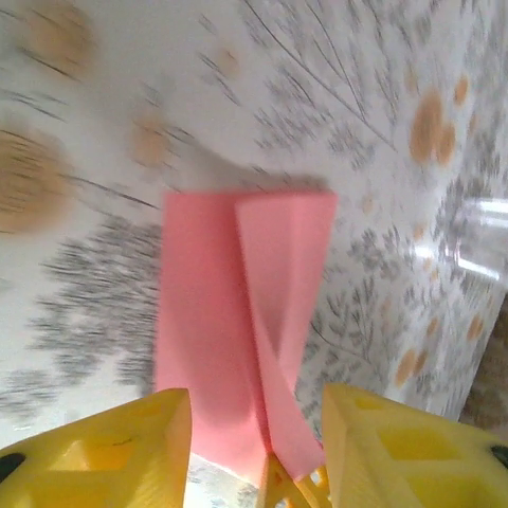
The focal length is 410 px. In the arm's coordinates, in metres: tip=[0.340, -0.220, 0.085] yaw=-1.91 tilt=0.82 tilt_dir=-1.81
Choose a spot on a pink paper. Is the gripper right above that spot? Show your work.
Pink paper: pixel (241, 259)
Going straight down, the gripper lands at: (105, 307)
Error right in the image ~ 0.063 m
Error up in the image ~ -0.002 m
Image right, in the arm's axes = (cos(yaw), sin(yaw)) = (cos(-1.91), sin(-1.91)) = (-0.333, -0.943)
Image up, in the arm's axes = (-sin(yaw), cos(yaw)) = (0.943, -0.333)
Move = error right * image right + error up * image up = 0.063 * (-0.333, -0.943) + (-0.002) * (0.943, -0.333) = (-0.023, -0.059) m
New position = tip + move = (0.340, -0.220) + (-0.023, -0.059) = (0.317, -0.279) m
Distance to move = sqrt((-0.023)**2 + (-0.059)**2) = 0.063 m
Lined up (within 0.02 m)? 0.063 >= 0.02, so no
